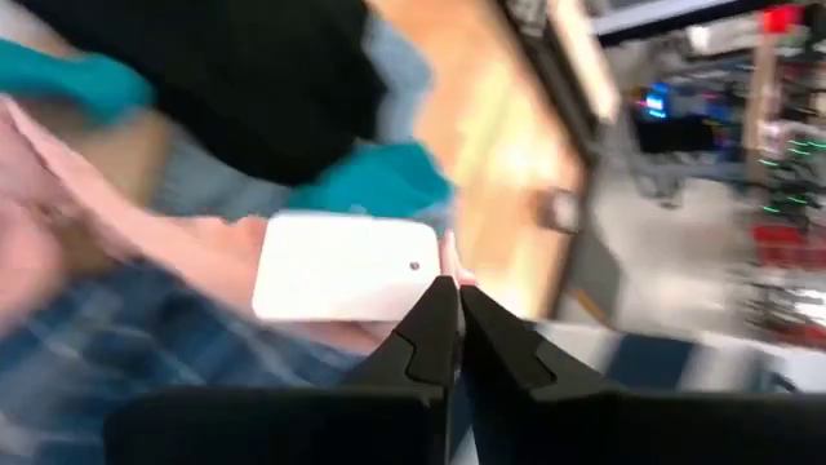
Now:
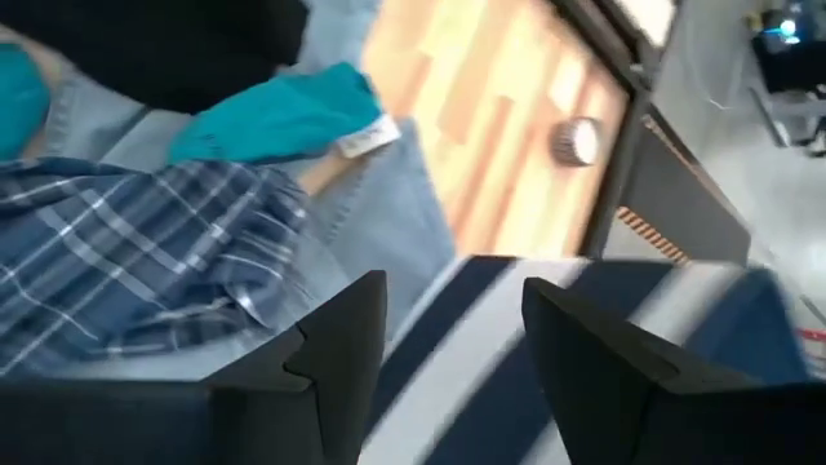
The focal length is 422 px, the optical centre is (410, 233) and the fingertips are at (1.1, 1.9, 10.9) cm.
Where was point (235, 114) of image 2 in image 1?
[350, 189]
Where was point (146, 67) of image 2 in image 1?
[260, 139]
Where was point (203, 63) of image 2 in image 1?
[306, 136]
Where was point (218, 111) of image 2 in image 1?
[337, 187]
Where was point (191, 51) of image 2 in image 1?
[299, 123]
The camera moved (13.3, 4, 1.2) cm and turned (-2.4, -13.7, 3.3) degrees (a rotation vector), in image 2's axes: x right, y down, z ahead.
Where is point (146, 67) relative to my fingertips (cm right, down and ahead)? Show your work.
Same point in image 1: (260, 139)
Lens distortion: small
Without the rotation = (260, 139) rotated by (2.4, 13.7, -3.3) degrees = (360, 131)
Shift in x = 360 - 146 = 214 px
Pixels from centre = 360 - 410 = -50 px
Depth = (focal length * move right - pixels from centre * move ahead) / shift = (422 * 13.3 - (-50) * 1.2) / 214 = (5612.6 - (-60)) / 214 = 5672.6 / 214 = 26.5 cm
Right of the camera: about -16.8 cm
Down from the camera: about -10.5 cm
Offset = (right, down, depth) - fingertips = (-16.8, -10.5, 26.5) - (1.1, 1.9, 10.9) = (-17.9, -12.4, 15.6) cm
Would closing now pinch that exact spot? no
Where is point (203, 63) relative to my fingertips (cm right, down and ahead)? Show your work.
Same point in image 1: (306, 136)
Lens distortion: small
Without the rotation = (306, 136) rotated by (2.4, 13.7, -3.3) degrees = (403, 124)
Shift in x = 403 - 203 = 200 px
Pixels from centre = 403 - 410 = -7 px
Depth = (focal length * move right - pixels from centre * move ahead) / shift = (422 * 13.3 - (-7) * 1.2) / 200 = (5612.6 - (-8.4)) / 200 = 5621 / 200 = 28.1 cm
Right of the camera = (x - centre x) * depth / focal length = (203 - 410) * 28.1 / 422 = -13.8 cm
Down from the camera = (y - centre y) * depth / focal length = (63 - 233) * 28.1 / 422 = -11.3 cm
Offset = (right, down, depth) - fingertips = (-13.8, -11.3, 28.1) - (1.1, 1.9, 10.9) = (-14.9, -13.2, 17.2) cm
Would closing now pinch that exact spot? no
